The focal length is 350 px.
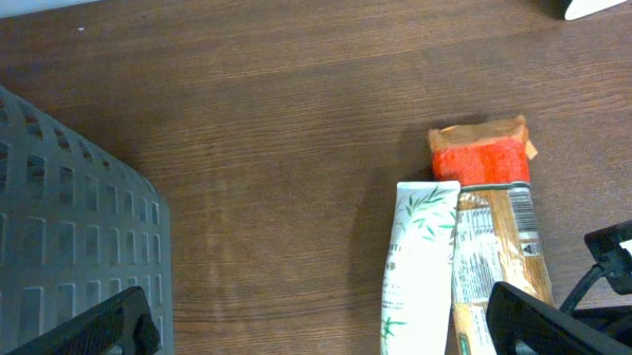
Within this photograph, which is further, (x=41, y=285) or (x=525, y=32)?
(x=525, y=32)

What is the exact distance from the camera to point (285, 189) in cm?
37.2

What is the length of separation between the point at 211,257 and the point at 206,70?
223mm

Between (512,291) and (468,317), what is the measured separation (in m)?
0.240

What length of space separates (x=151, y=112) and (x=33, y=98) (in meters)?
0.168

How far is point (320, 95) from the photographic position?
39.3 cm

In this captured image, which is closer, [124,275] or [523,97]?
[124,275]

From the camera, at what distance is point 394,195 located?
14.01 inches

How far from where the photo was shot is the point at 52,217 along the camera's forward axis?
198 mm

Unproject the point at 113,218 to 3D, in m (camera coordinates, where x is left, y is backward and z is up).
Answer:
(0.152, -0.259, -0.031)

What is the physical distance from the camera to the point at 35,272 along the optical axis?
181mm

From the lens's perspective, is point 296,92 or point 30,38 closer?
point 296,92

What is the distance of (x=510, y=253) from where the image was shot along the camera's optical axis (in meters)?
0.294

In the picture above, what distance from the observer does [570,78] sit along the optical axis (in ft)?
1.183

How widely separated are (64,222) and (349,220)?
0.239 m

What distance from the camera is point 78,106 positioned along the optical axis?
0.431m

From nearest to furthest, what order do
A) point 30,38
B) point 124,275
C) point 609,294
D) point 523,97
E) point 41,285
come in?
point 41,285 → point 124,275 → point 609,294 → point 523,97 → point 30,38

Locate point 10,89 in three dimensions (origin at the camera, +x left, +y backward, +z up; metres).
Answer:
(0.397, -0.450, 0.115)

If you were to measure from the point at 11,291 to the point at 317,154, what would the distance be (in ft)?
0.886

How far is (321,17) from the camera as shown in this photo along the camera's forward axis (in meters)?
0.417

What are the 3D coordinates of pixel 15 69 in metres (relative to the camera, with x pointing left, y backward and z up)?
(0.396, -0.457, 0.143)

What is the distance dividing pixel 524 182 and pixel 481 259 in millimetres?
82

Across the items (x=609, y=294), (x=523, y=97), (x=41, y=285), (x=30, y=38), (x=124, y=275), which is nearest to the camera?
(x=41, y=285)
